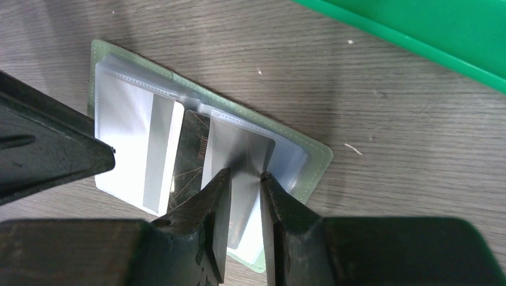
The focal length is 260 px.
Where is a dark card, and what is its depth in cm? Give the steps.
Position in the image: (192, 149)
Edges: (175, 160), (203, 165)
Size in the image = sqrt((203 - 175)^2 + (165 - 160)^2) = 28 px
Physical size ≈ 1.8 cm
Distance = focal length * physical size / size in the image = 260 * 1.8 / 28 = 16.7 cm
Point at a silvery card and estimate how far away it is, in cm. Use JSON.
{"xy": [241, 143], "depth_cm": 14.6}
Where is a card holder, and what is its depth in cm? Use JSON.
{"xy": [310, 161], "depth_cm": 14.1}
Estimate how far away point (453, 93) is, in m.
0.106
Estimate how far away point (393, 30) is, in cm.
7.8
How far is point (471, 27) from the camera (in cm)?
6.7
